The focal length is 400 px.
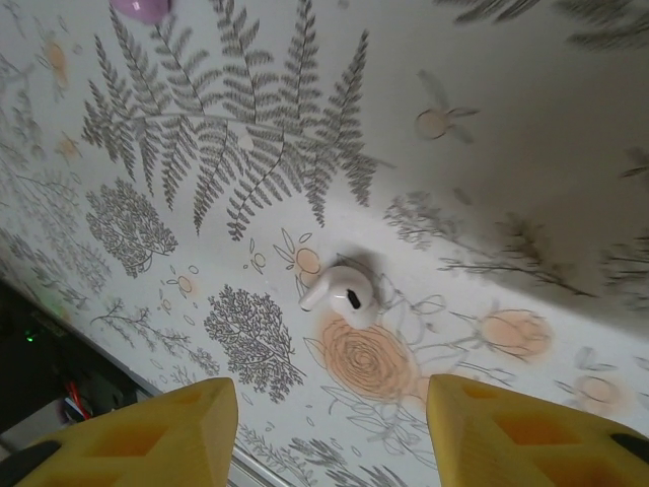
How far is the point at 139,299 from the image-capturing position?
228 millimetres

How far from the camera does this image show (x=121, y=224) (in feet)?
0.682

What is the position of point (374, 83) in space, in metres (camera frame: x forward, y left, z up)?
(0.111, -0.013, 0.045)

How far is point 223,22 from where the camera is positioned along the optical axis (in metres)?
0.129

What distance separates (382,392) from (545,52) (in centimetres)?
12.4

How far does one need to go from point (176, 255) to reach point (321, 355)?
86mm

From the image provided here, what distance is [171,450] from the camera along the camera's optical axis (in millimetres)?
60

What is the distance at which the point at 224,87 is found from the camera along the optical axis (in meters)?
0.139

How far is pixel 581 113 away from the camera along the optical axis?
89mm

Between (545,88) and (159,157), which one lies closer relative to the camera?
(545,88)

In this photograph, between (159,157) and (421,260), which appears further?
(159,157)

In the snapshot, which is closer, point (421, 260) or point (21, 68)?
point (421, 260)

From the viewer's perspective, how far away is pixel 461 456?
7.2 cm

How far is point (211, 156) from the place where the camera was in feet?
0.507

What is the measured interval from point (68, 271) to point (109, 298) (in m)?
0.044

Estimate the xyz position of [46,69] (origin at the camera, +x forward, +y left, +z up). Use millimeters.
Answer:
(191, 137, 85)

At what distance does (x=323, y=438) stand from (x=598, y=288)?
13.7 centimetres
